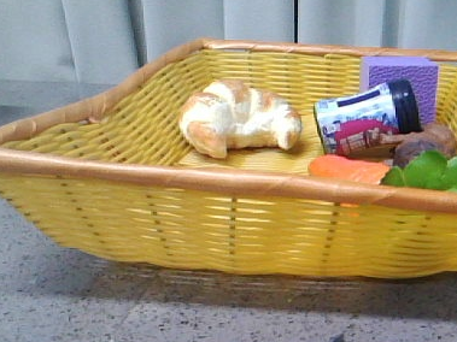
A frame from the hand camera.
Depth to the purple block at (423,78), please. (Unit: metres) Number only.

0.495

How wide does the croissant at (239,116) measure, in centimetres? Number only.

5.7

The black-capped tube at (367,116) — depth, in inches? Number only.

17.8

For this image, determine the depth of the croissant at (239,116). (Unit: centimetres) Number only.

47.8

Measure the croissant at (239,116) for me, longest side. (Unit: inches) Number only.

3.7

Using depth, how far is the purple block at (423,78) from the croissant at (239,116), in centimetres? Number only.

15.6

